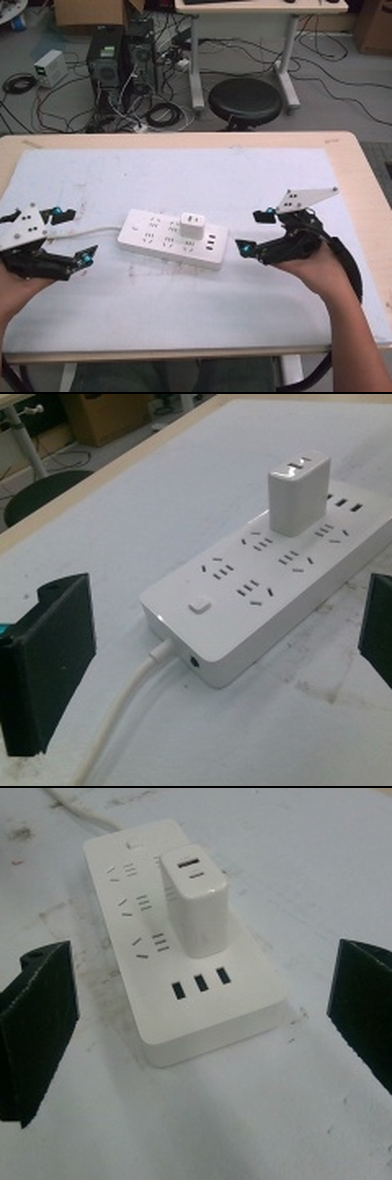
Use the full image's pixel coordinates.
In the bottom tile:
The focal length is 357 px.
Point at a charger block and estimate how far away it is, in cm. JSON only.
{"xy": [197, 898], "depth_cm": 18.3}
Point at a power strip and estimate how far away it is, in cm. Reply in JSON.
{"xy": [189, 975], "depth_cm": 21.1}
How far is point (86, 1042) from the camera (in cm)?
22.5
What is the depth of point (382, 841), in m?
0.319
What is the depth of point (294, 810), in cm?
36.4
